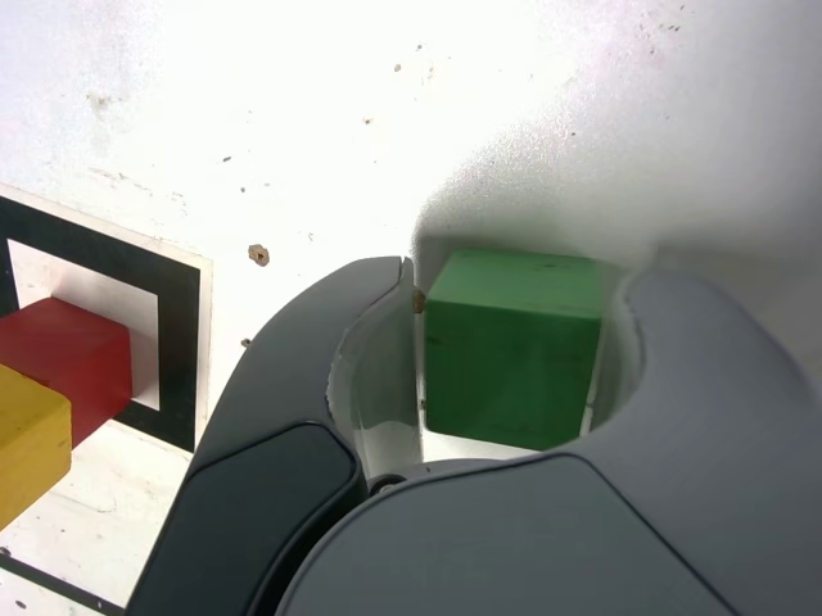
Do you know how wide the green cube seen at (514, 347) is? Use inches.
1.5
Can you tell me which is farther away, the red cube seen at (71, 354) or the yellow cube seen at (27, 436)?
red cube
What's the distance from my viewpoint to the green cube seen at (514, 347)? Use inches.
4.5
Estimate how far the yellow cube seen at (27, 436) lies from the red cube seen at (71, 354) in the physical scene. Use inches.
1.4
